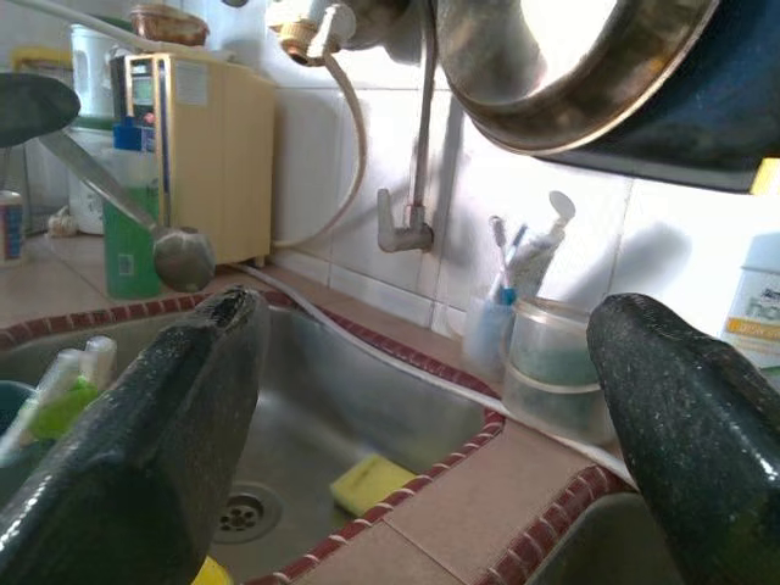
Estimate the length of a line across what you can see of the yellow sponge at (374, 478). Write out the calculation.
Physical span ≈ 7.1 cm
Edge pixels: (339, 503), (395, 464)
Span in pixels = √((395 - 339)² + (503 - 464)²) = 68 px
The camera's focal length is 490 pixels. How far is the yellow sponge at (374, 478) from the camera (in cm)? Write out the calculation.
Depth = focal length × physical span / span in pixels = 490 × 7.1 / 68 = 51.2 cm
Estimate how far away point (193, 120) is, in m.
0.63
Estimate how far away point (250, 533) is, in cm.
47.6
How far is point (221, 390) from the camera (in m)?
0.07
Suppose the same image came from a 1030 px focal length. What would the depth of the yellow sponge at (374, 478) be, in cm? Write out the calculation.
Depth = focal length × physical span / span in pixels = 1030 × 7.1 / 68 = 107.5 cm
